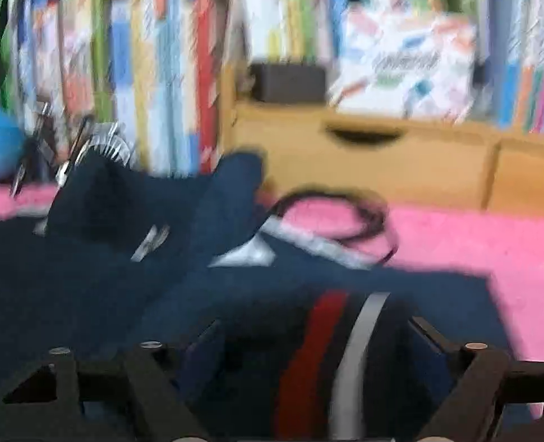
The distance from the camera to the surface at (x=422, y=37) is twelve inches.
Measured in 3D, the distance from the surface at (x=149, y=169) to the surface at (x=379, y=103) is ten inches.
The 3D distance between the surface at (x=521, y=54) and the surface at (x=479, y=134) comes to four inches.
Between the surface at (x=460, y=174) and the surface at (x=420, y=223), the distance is two inches.
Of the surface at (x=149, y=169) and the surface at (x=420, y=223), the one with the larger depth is the surface at (x=149, y=169).
